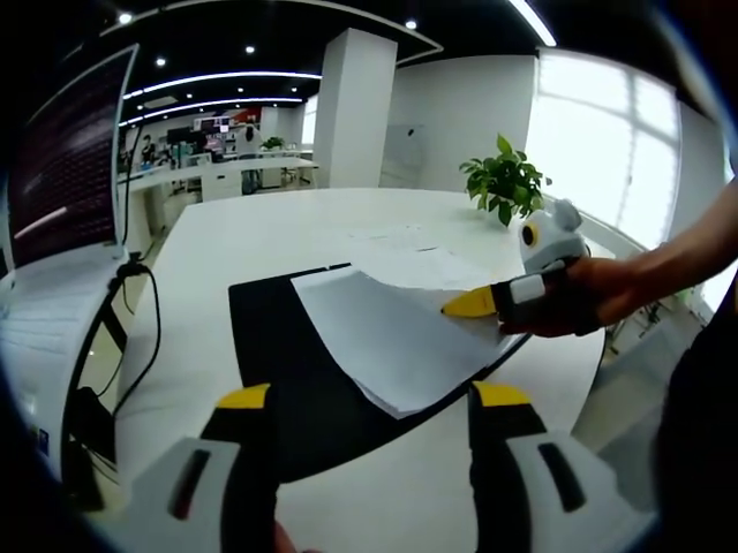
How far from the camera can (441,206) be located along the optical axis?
1.05 m

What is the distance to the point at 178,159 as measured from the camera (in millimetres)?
3260

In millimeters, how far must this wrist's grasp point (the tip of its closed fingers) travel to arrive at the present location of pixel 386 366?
158

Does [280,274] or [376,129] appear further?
[376,129]

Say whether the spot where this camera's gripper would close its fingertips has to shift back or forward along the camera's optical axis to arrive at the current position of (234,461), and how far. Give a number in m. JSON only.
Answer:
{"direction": "back", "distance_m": 0.071}

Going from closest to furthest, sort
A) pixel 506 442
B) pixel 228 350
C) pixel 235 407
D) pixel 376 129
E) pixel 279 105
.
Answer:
pixel 506 442
pixel 235 407
pixel 228 350
pixel 376 129
pixel 279 105

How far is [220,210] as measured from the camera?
724 mm

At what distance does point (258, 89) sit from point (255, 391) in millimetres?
7546

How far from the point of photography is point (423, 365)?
0.882ft

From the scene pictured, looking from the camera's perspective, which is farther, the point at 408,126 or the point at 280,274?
the point at 408,126

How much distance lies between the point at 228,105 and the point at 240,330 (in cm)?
775.3

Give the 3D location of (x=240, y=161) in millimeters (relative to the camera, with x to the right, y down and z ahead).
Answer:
(-1602, -1399, 2405)

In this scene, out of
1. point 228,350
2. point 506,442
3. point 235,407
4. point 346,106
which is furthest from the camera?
point 346,106

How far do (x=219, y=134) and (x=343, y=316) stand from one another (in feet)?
16.77

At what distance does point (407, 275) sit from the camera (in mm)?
440

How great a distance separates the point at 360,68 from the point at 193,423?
10.628 ft

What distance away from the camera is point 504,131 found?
2.04m

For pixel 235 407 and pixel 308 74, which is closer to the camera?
pixel 235 407

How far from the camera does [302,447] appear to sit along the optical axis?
17.4 cm

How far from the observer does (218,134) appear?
11.204ft

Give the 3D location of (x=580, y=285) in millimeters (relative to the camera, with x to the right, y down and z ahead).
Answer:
(207, 8, 176)

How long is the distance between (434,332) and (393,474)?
19.8cm

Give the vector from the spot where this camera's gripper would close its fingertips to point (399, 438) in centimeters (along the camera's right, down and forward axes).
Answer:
(2.3, 9.6, 7.8)

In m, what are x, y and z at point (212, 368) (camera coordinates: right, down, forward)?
(-0.187, 0.107, 0.226)

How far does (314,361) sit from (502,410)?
0.23 m

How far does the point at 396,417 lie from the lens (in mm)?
212

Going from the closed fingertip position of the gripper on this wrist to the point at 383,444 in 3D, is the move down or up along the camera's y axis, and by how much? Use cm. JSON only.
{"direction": "down", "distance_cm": 9.8}
